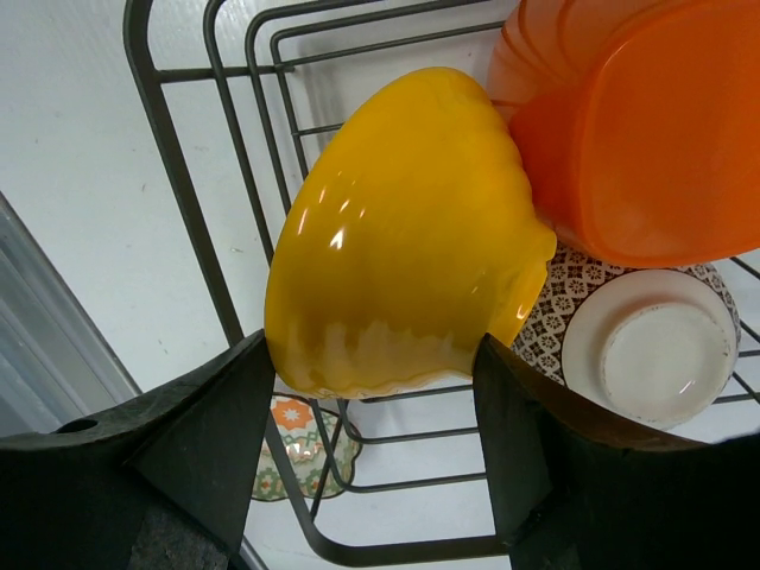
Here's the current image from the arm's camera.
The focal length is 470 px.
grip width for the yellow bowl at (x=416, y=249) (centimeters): 9
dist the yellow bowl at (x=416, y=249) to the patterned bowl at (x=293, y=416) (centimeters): 23
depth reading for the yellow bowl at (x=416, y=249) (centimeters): 13
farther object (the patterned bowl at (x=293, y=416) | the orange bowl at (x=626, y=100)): patterned bowl
